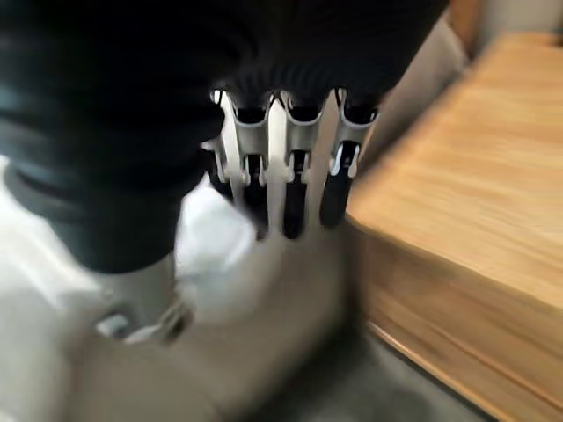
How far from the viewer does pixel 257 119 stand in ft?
0.43

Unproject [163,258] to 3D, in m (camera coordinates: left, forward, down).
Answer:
(0.051, 0.136, 0.016)

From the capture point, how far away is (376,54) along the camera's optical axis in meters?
0.08

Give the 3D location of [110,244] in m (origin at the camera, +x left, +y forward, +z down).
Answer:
(0.063, 0.112, 0.008)

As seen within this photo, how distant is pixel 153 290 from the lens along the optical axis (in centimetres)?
14.8

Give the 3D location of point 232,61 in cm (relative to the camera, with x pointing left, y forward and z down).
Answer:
(0.8, 6.4, -3.7)

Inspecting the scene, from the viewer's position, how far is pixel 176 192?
100 millimetres

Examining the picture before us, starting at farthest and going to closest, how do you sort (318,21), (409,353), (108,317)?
1. (409,353)
2. (108,317)
3. (318,21)

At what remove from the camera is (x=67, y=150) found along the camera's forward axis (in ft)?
0.24

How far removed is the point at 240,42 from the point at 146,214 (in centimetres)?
6.8

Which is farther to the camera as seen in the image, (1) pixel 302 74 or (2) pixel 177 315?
(2) pixel 177 315

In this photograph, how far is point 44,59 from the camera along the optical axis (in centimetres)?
5.5

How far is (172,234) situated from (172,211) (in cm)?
2.1

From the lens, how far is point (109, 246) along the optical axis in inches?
4.42

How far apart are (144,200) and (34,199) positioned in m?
0.03

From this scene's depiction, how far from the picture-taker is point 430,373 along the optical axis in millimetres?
594

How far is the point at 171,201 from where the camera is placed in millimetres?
103

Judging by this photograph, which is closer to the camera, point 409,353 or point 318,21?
point 318,21

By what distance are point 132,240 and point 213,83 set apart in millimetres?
75

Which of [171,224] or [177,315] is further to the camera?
[177,315]

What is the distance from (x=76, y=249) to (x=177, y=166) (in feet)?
0.20

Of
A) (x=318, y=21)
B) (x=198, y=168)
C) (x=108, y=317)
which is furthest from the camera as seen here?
(x=108, y=317)

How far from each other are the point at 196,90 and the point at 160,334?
0.16m
